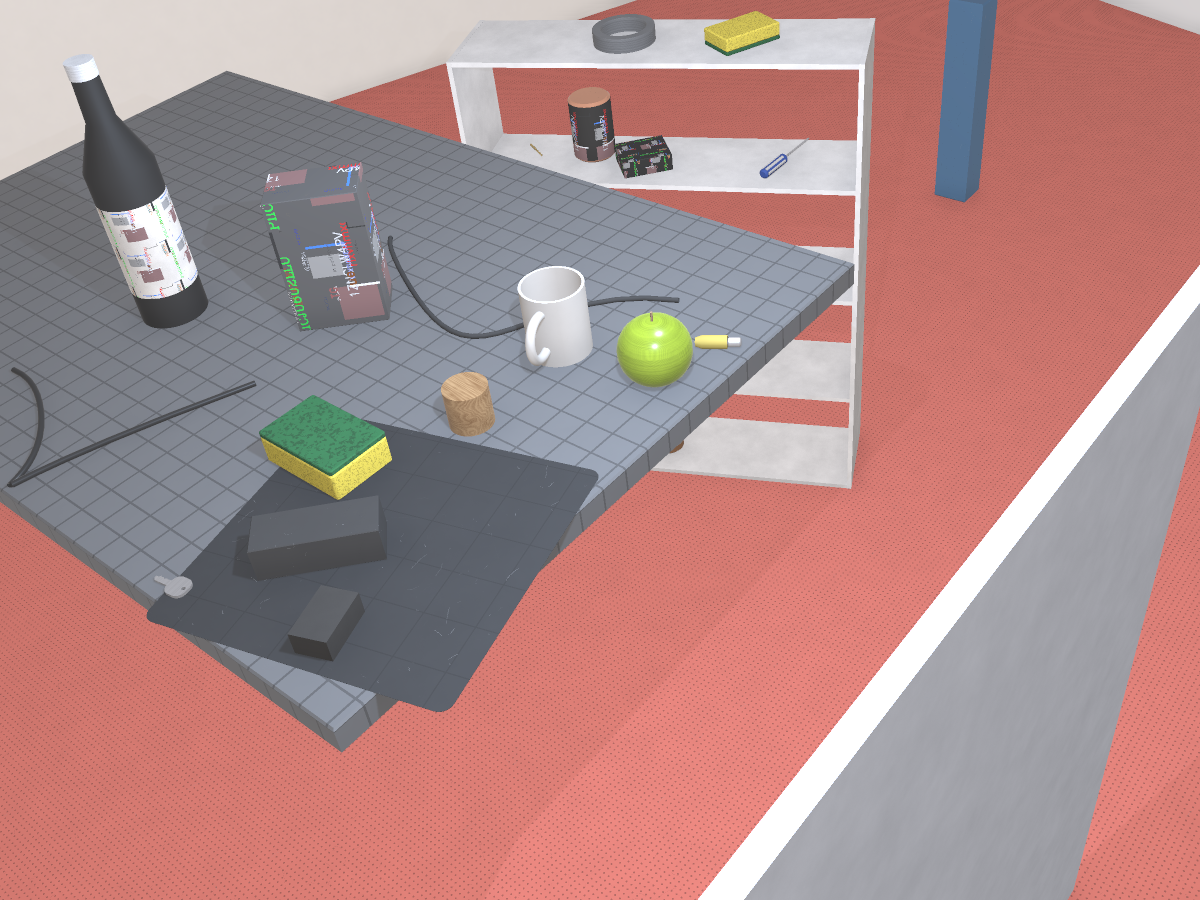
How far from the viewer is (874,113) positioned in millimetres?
3634

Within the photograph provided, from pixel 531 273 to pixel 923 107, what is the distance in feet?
8.835

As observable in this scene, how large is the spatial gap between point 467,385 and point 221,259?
1.626 feet

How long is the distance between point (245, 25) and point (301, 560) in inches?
126.50

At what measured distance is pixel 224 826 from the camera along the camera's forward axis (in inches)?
78.73

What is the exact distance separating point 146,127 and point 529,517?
3.583 feet

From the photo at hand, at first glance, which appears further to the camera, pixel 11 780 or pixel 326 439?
pixel 11 780

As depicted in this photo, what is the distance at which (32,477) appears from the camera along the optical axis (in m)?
1.228

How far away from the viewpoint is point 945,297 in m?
2.896

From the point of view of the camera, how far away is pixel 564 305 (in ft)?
4.043

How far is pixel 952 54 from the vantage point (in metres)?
2.990

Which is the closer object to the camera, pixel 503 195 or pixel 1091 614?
pixel 1091 614

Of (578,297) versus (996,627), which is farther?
(578,297)

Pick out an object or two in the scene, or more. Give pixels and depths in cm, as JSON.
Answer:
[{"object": "key", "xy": [175, 586], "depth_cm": 108.7}, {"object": "box", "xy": [317, 538], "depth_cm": 106.5}]

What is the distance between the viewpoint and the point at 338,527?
107.3 centimetres

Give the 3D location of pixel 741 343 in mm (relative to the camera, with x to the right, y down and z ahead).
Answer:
(145, -109, 1276)

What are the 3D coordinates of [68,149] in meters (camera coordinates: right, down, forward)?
(-0.773, -0.437, 1.812)

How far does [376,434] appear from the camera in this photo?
1.166 meters
